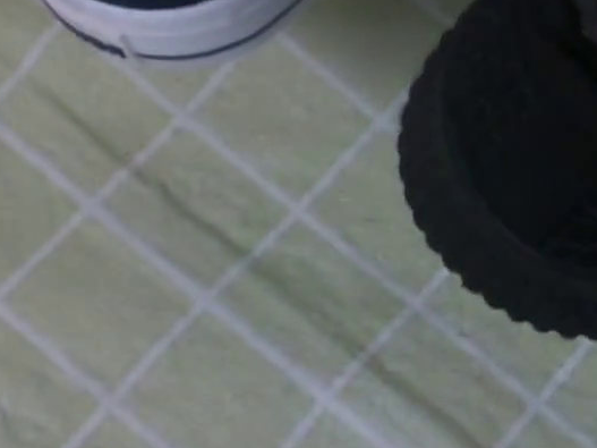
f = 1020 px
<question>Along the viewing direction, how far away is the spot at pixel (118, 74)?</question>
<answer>about 337 mm</answer>
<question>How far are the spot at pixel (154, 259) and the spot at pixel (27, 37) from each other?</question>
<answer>about 86 mm</answer>
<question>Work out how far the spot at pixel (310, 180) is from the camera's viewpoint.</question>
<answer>about 316 mm</answer>
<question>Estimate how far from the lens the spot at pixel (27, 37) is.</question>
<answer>about 346 mm</answer>
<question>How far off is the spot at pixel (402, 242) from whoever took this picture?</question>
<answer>about 306 mm</answer>
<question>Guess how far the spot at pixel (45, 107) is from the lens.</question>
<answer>about 336 mm</answer>
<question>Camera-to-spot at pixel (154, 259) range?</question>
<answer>about 314 mm</answer>
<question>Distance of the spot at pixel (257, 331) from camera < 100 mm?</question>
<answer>no</answer>
